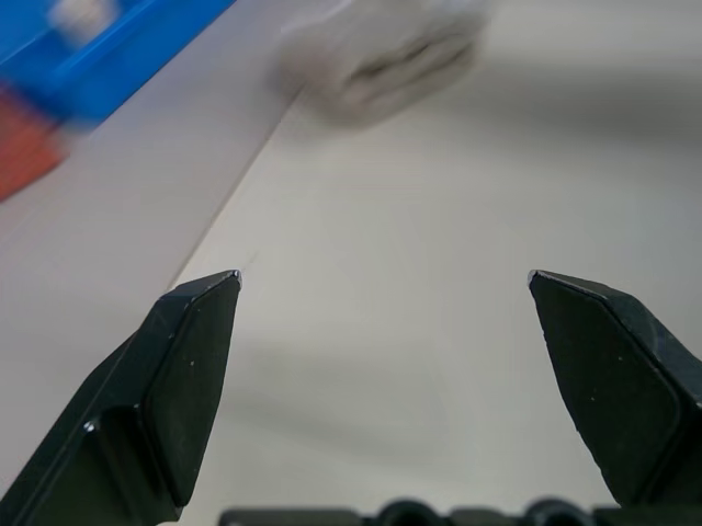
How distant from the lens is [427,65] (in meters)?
0.341

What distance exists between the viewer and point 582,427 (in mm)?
81

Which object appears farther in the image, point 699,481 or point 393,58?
point 393,58

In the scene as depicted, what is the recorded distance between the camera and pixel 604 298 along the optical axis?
0.250 feet

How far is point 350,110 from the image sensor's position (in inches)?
13.15

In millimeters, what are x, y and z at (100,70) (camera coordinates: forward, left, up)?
(361, 211, 164)

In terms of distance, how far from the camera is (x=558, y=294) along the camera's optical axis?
91 mm

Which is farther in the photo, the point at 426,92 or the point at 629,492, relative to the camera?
the point at 426,92

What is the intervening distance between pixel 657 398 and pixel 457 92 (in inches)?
11.98

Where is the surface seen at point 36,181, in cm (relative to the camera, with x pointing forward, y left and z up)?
(37.1, 27.3, 7.2)

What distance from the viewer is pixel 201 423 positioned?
2.97 inches

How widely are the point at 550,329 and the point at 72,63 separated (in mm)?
392

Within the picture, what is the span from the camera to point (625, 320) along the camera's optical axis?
0.234ft

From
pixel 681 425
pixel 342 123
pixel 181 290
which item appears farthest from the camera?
pixel 342 123

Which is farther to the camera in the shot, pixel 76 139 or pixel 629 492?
pixel 76 139

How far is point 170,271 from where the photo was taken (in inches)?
10.94

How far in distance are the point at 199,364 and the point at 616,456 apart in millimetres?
73

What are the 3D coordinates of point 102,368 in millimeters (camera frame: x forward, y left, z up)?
(64, 37, -16)

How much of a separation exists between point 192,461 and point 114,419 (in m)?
0.020

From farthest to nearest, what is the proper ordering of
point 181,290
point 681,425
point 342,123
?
point 342,123 > point 181,290 > point 681,425

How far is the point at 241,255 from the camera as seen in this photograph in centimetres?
27.2

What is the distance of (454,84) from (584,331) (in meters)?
0.293

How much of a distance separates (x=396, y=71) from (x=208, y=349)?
31.3cm
